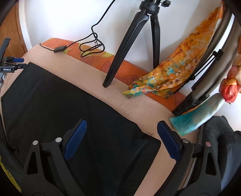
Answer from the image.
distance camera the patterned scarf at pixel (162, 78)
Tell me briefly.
The depth is 0.177m.
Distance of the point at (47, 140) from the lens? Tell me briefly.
0.106m or so.
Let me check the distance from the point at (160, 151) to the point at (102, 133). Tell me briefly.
Straight line: 0.109m.
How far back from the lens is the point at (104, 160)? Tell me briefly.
Roughly 0.109m.
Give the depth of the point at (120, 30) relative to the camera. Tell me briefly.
Estimated at 0.194m.
